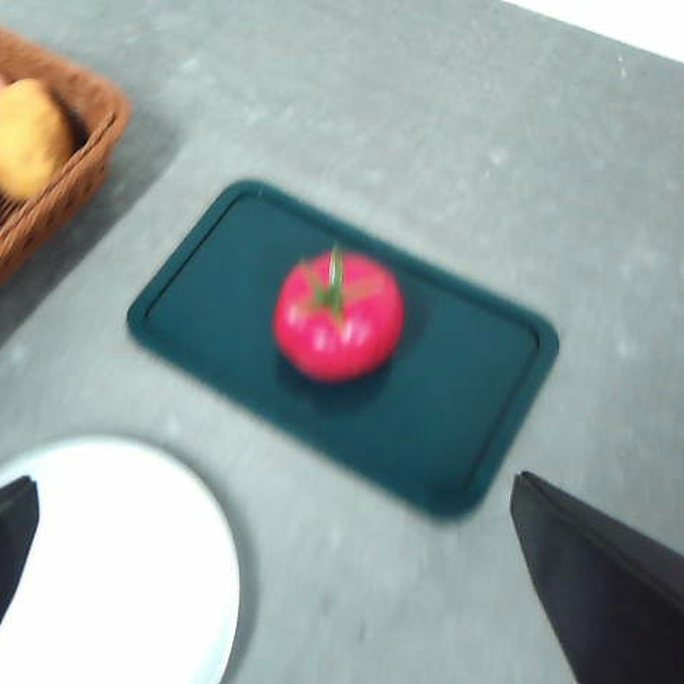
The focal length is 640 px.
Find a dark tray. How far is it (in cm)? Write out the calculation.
Pixel: (426, 426)
Opposite edges: (172, 253), (516, 430)
Size in the image = √((516 - 172)² + (430 - 253)²) = 387 px
Physical size ≈ 26.3 cm
Depth = focal length · physical size / size in the image = 640 · 26.3 / 387 = 43.5 cm
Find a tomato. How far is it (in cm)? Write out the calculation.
Pixel: (338, 317)
Opposite edges: (318, 379), (359, 255)
Size in the image = √((359 - 318)² + (379 - 255)²) = 131 px
Physical size ≈ 8.1 cm
Depth = focal length · physical size / size in the image = 640 · 8.1 / 131 = 39.6 cm
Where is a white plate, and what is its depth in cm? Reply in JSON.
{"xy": [126, 597], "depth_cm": 37.6}
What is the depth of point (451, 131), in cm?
51.3
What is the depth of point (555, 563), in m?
0.105
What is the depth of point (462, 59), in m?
0.543
